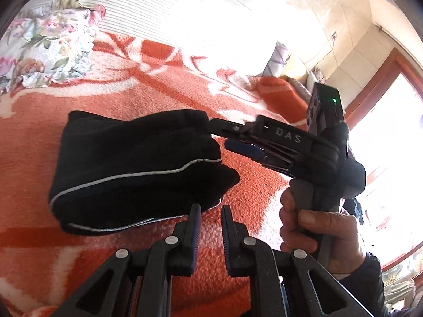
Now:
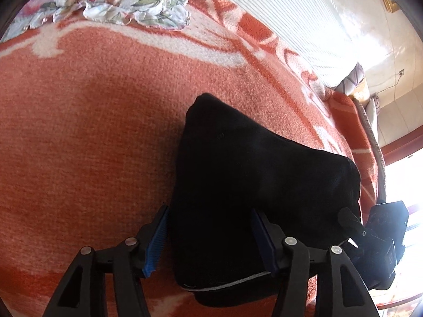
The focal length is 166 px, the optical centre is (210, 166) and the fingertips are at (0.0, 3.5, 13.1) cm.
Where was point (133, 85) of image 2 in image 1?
[49, 124]
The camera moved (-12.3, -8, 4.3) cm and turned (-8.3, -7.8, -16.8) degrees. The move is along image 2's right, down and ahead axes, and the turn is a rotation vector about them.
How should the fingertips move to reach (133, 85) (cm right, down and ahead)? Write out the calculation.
Match in image 1: (49, 124)
Lens distortion: too large to triangulate
Depth by eye ≈ 12.6 cm
Right of the camera ≈ -7.0 cm
Down from the camera ≈ -7.4 cm
From the fingertips = (right, down, depth) − fingertips = (-7.0, -7.4, 12.6) − (0.0, 3.5, 13.1) = (-7.0, -10.9, -0.5) cm
Would the fingertips close on that exact spot? no
